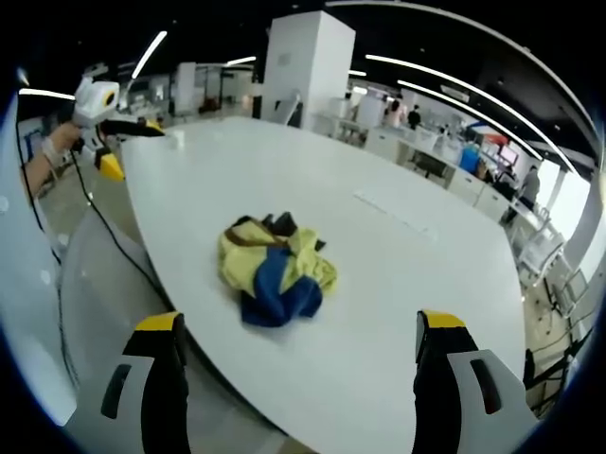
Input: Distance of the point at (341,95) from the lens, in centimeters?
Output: That's 294cm.
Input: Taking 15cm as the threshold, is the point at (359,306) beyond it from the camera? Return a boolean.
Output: True
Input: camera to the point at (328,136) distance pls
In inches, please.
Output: Roughly 129in from the viewpoint.
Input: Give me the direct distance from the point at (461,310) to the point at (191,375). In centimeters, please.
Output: roughly 51cm
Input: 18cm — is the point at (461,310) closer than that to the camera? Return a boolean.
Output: False
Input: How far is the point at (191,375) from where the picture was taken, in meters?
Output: That's 0.19m.
